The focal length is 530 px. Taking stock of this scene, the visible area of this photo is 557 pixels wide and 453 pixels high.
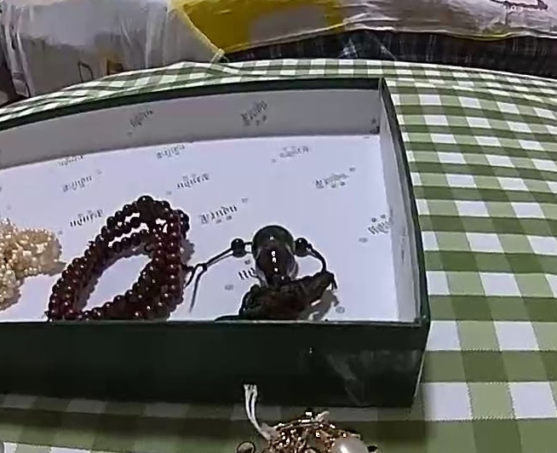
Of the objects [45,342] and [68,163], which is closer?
[45,342]

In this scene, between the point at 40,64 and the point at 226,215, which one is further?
the point at 40,64

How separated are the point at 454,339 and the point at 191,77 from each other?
0.410 meters

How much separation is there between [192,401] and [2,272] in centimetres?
11.5

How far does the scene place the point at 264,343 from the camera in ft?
0.430

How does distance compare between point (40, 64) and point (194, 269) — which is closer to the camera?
point (194, 269)

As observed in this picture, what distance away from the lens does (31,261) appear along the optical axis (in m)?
0.217

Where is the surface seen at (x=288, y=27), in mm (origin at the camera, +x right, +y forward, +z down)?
(10, 615, -249)

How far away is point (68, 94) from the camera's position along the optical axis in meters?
0.490

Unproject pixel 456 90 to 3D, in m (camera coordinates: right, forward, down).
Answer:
(0.129, 0.367, -0.107)

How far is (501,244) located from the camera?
0.690 ft

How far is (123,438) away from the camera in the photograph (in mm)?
143

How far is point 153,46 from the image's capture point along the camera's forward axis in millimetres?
589

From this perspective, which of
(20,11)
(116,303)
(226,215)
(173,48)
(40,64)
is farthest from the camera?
(20,11)

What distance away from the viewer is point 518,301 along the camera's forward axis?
0.179m

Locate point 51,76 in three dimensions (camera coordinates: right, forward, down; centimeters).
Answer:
(-55.7, 119.1, -40.4)

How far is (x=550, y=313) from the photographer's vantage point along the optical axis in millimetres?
172

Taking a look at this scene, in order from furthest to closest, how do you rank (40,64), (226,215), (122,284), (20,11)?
(20,11)
(40,64)
(226,215)
(122,284)

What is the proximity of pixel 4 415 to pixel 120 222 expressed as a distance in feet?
0.322

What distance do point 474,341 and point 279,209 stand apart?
11.1cm

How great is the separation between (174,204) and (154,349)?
128 mm

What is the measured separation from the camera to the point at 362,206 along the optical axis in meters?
0.238

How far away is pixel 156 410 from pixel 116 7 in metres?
0.684
